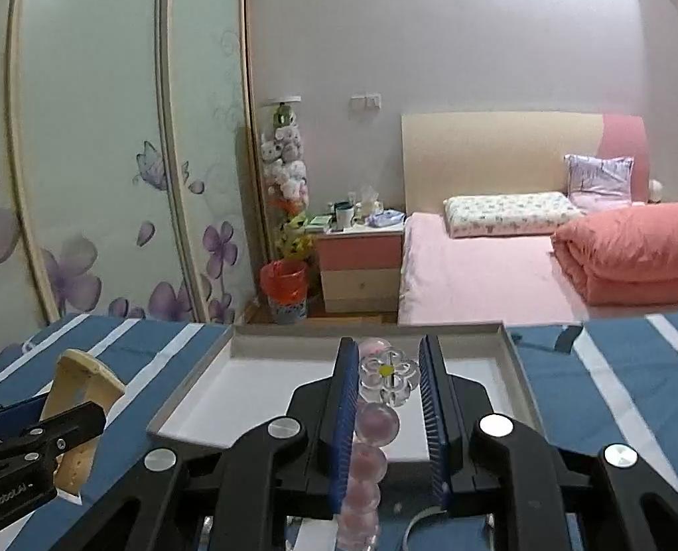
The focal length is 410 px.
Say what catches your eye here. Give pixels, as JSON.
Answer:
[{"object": "pink bead bracelet", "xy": [367, 473]}]

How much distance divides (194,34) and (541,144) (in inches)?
74.22

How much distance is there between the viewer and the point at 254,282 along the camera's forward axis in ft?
7.80

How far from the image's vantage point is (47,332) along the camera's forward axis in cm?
58.1

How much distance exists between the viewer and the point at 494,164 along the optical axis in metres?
2.05

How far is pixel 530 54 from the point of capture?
1.86 meters

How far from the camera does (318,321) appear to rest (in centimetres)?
217.9

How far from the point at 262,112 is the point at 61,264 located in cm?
154.6

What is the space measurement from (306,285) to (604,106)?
199.1cm

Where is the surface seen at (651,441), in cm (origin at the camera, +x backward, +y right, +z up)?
(-25.0, 25.5, -14.9)

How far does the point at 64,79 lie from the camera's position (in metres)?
0.94

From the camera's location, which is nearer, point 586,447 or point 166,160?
point 586,447

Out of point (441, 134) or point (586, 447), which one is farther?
point (441, 134)

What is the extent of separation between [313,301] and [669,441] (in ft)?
7.04

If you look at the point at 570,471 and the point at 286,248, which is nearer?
the point at 570,471

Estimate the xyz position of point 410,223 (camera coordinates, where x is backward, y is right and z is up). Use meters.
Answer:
(-2.065, 0.367, 0.265)

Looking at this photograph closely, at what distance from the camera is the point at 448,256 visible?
1.61 metres

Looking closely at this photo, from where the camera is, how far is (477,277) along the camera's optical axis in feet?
4.55
